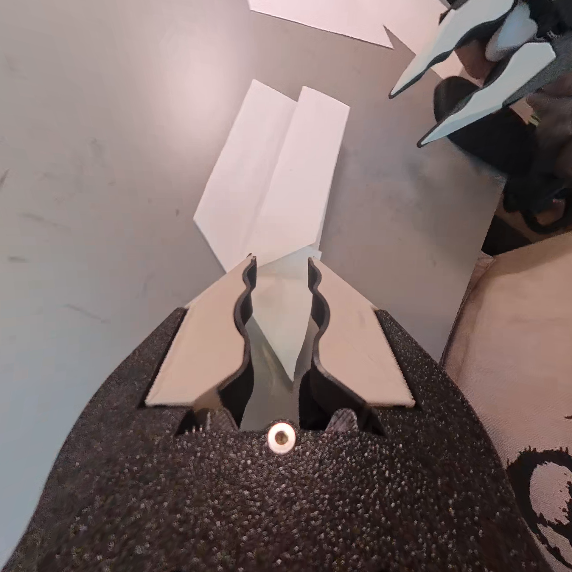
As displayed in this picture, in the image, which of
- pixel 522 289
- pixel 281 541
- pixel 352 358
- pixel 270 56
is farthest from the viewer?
pixel 270 56

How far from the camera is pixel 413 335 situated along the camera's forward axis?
229mm

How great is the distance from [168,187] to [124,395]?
0.569 feet

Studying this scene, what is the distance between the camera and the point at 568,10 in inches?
7.07

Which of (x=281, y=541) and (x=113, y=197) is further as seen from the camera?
(x=113, y=197)

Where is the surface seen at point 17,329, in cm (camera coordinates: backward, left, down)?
(-13.8, 15.5, 2.5)

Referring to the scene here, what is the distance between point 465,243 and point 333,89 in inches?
9.65

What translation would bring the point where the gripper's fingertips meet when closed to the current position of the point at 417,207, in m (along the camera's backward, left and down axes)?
(-0.128, -0.153, -0.077)

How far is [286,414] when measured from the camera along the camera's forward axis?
173mm

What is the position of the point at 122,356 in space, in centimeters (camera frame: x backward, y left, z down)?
(-15.1, 10.3, 4.4)

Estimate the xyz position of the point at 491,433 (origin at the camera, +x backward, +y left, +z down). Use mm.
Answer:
(-183, -157, 112)

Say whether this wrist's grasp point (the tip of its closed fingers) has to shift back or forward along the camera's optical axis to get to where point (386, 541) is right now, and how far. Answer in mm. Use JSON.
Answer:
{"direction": "back", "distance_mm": 113}

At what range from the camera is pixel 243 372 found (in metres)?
0.071

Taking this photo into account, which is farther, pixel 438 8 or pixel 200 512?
pixel 438 8

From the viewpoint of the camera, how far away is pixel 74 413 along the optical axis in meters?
0.136

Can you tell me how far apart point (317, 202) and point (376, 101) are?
0.698 feet

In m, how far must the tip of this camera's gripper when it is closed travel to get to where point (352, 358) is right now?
0.088

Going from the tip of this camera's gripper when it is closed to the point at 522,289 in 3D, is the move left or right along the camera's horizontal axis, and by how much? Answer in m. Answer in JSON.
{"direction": "right", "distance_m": 0.229}

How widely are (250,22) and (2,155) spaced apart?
285mm

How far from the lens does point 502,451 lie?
6.82 inches

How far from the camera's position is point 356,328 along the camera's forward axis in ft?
0.284

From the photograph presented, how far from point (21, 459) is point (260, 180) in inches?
9.44

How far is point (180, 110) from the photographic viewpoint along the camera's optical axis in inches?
8.41

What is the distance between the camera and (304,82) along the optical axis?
277 millimetres

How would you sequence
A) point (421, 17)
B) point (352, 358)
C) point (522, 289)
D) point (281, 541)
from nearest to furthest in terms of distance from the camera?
point (281, 541), point (352, 358), point (522, 289), point (421, 17)

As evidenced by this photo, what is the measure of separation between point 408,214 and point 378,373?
25.4cm
